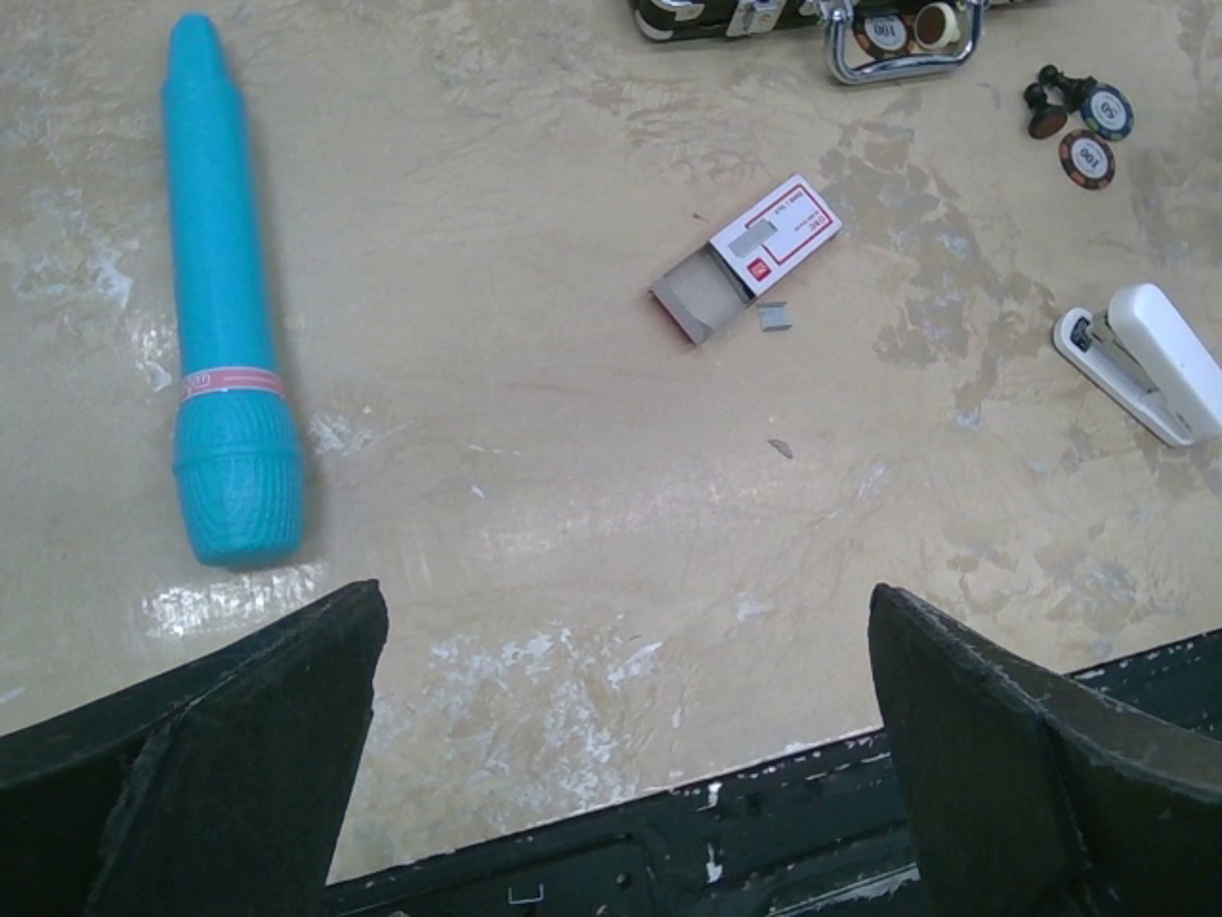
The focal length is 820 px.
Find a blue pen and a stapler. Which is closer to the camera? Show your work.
Blue pen: at (239, 472), depth: about 29.5 cm
Stapler: at (1127, 344), depth: about 43.0 cm
Compare the depths: 29.5 < 43.0
Closer to the camera: blue pen
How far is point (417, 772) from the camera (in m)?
0.33
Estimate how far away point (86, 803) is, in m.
0.07
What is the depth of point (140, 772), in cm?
7.7
